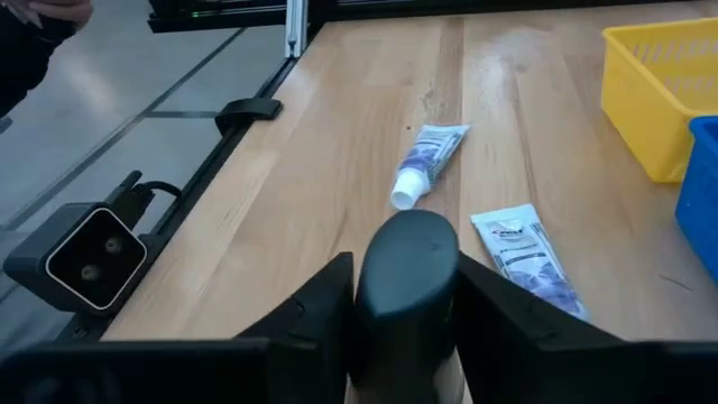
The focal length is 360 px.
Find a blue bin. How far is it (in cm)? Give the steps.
Location: (697, 211)
Endpoints: (696, 118), (696, 253)
Apparent span = 253 - 118 = 135 px
Real span ~ 6.6 cm
Depth = focal length * real span / apparent span = 360 * 6.6 / 135 = 17.6 cm
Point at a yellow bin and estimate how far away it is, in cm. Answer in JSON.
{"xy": [659, 91], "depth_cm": 19.8}
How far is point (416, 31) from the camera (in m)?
0.42
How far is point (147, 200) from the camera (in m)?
0.24
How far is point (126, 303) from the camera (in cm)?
20.3
